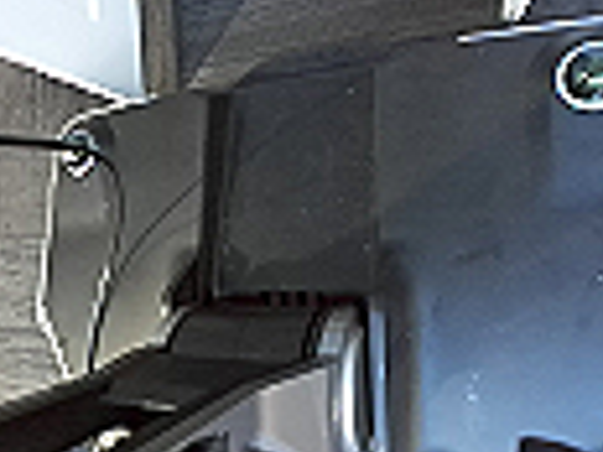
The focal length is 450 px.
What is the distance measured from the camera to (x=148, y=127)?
1.779 feet

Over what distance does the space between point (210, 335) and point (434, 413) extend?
0.660 feet

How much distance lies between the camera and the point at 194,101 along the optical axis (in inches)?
20.63

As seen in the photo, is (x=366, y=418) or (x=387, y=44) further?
(x=387, y=44)

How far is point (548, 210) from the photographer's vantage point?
376mm

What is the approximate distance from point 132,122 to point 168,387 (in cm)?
36.9

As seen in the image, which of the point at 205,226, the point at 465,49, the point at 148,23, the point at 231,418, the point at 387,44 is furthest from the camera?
the point at 148,23

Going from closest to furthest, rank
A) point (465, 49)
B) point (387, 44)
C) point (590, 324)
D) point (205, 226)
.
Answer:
point (590, 324), point (465, 49), point (205, 226), point (387, 44)

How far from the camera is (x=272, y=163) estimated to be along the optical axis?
516 millimetres

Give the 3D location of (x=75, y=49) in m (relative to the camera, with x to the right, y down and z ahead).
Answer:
(-0.349, -0.273, 0.700)

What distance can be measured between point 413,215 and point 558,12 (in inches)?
17.07

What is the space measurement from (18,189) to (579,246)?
3.449 feet

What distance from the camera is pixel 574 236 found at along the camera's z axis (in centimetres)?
36.6

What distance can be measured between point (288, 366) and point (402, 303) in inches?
5.41

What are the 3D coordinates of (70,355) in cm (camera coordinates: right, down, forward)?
(-27.7, 15.6, 53.4)

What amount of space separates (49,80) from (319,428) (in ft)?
3.137

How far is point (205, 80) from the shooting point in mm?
828

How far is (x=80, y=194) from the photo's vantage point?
56.4cm

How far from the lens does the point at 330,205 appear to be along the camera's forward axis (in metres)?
0.476

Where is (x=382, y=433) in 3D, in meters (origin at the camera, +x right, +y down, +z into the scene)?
(0.066, 0.170, 0.367)

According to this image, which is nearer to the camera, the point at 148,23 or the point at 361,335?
the point at 361,335

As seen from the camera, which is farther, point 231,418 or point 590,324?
point 590,324

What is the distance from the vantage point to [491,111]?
1.324 ft
